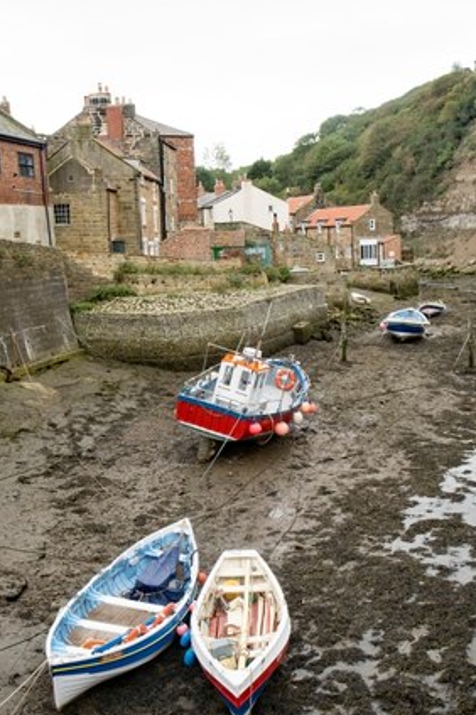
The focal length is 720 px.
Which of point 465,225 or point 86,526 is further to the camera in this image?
point 465,225

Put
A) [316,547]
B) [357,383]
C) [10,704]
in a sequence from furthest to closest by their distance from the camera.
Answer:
[357,383], [316,547], [10,704]

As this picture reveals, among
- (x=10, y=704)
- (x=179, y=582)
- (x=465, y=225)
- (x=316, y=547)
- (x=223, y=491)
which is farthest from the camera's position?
(x=465, y=225)

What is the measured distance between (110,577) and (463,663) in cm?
497

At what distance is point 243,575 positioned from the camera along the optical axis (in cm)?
1038

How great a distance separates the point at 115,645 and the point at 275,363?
12.0m

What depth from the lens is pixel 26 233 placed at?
27663mm

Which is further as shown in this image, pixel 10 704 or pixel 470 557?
pixel 470 557

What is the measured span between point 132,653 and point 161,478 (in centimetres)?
712

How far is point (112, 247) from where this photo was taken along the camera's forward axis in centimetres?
3261

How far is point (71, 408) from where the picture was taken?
785 inches

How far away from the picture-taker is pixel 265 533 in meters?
13.0

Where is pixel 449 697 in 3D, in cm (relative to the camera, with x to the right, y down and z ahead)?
(250, 402, 835)

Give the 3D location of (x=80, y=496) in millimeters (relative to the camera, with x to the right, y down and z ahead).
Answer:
(-3133, 2776, 14497)

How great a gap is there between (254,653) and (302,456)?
29.2 feet

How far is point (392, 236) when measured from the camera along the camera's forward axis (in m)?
62.6

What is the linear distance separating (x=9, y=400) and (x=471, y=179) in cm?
6625

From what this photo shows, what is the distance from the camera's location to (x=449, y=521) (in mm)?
12996

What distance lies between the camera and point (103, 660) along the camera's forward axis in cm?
842

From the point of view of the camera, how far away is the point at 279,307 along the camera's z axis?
29789 mm

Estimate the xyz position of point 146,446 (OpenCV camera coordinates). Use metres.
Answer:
(-2.25, 2.18, 17.82)

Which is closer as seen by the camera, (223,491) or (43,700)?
(43,700)

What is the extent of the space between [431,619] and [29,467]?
9463 mm
